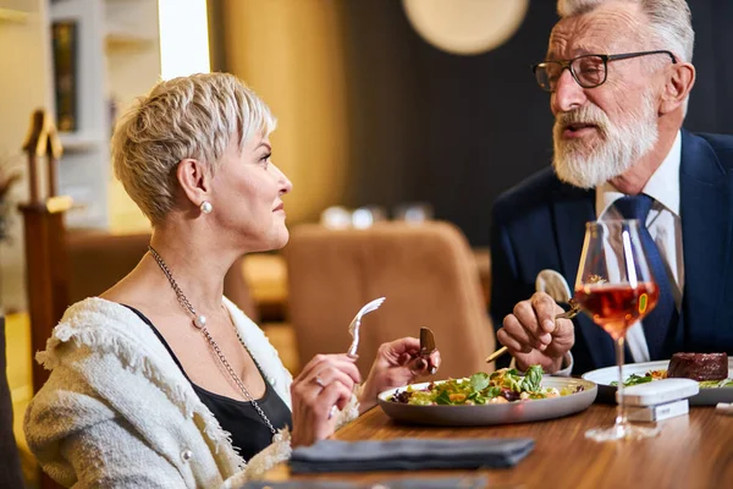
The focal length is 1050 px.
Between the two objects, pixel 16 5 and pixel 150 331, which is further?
pixel 16 5

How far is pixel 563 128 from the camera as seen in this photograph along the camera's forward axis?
2098 millimetres

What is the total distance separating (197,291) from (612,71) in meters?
0.92

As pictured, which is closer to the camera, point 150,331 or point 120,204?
point 150,331

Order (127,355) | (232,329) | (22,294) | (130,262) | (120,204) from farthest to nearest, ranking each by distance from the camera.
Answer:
1. (120,204)
2. (22,294)
3. (130,262)
4. (232,329)
5. (127,355)

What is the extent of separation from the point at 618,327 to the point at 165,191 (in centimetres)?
87

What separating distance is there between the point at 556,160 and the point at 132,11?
119 inches

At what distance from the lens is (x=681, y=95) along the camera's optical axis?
213 centimetres

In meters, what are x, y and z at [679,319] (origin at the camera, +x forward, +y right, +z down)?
(2.04, 0.61, 0.15)

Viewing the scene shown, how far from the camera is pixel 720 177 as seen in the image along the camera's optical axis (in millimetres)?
2062

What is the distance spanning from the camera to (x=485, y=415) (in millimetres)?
1325

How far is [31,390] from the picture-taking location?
309cm

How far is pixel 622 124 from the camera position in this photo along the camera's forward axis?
6.76 feet

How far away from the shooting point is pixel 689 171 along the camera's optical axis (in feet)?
6.78

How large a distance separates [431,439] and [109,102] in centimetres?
351

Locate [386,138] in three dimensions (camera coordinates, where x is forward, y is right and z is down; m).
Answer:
(7.21, 0.14, -0.73)

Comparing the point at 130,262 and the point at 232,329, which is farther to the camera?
the point at 130,262

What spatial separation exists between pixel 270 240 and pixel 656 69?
2.81 ft

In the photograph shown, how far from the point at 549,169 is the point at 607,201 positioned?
0.21m

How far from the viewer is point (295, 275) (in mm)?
3545

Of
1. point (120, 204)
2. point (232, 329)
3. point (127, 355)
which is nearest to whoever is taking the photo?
point (127, 355)

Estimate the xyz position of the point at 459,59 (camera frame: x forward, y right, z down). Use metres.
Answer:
(7.04, 0.63, -1.24)

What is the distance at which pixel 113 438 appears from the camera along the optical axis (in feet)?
5.23
